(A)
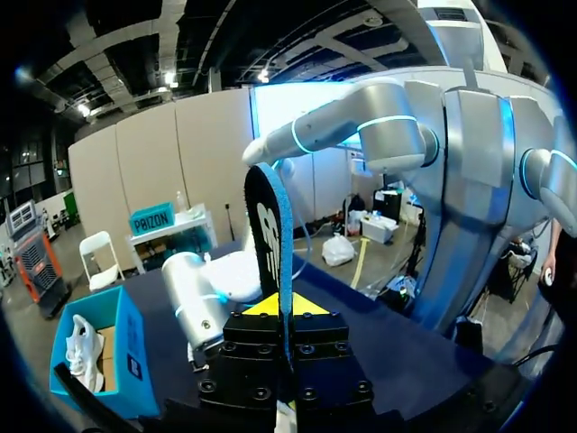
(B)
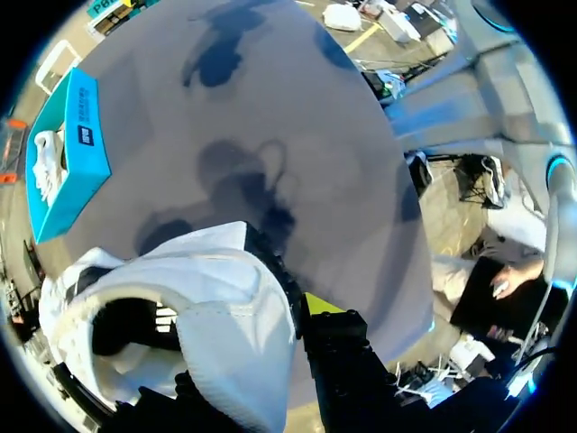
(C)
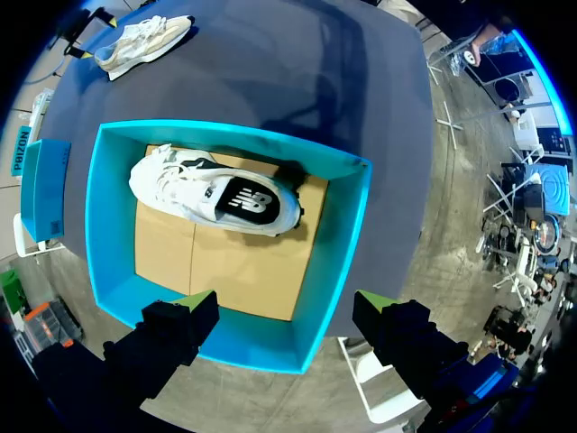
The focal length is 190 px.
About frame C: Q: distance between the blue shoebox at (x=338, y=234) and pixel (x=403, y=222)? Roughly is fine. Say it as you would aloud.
Twenty-one centimetres

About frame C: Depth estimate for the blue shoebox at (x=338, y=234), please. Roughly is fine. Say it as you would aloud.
Twenty-three centimetres

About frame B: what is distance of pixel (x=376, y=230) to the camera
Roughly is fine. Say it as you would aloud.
Forty-one centimetres

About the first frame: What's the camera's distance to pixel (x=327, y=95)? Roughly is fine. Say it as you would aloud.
One hundred fifty-one centimetres

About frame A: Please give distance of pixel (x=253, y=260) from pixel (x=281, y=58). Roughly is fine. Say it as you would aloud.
Seven hundred fourteen centimetres

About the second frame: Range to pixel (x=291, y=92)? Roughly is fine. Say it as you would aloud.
Thirty-three centimetres

